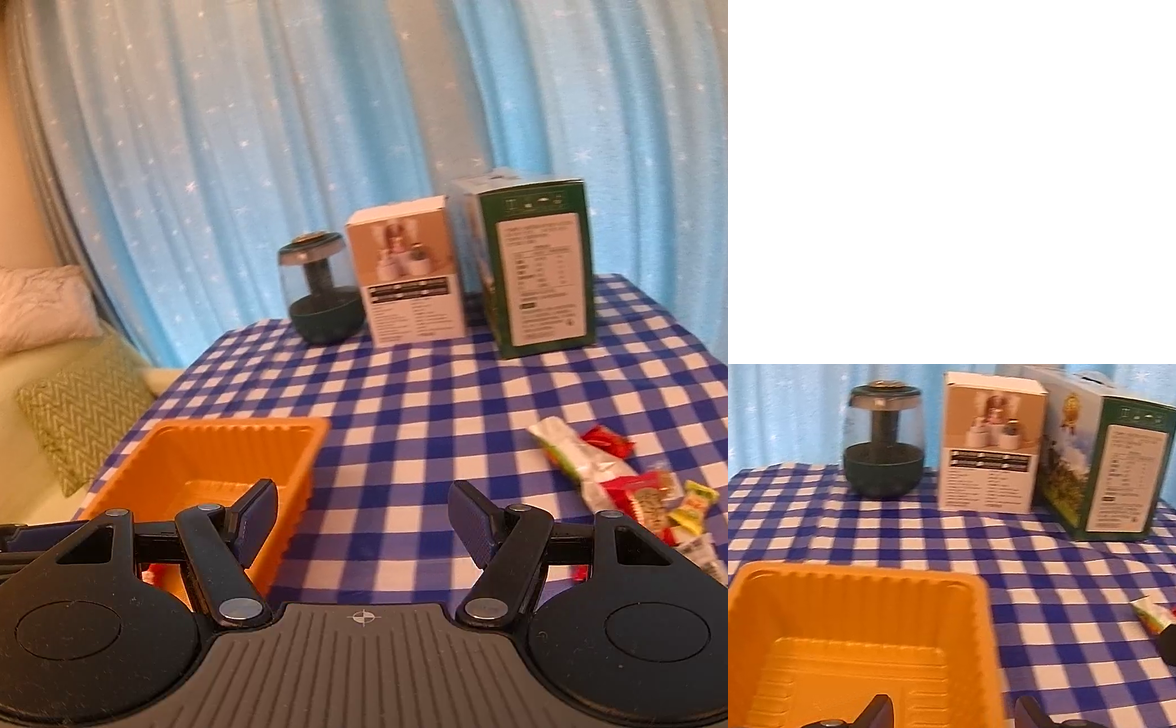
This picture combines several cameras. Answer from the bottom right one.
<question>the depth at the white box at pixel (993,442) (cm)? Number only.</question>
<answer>56.4</answer>
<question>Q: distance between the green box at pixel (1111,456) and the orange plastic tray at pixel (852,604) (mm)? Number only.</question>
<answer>359</answer>
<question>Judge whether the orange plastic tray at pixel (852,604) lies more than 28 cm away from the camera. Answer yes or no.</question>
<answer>yes</answer>
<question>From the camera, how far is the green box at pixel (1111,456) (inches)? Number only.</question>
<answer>19.8</answer>
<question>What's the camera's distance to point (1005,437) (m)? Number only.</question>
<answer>0.562</answer>
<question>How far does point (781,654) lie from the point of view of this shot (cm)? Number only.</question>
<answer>34.4</answer>
